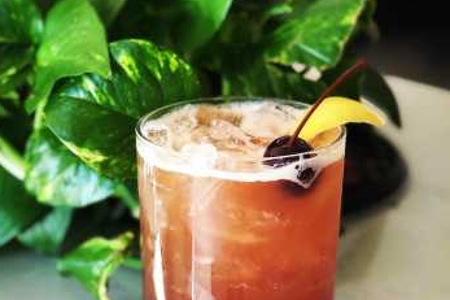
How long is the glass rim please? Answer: 8.0 centimeters
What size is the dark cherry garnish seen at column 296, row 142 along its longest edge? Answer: 5.0 centimeters
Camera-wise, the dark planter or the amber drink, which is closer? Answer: the amber drink
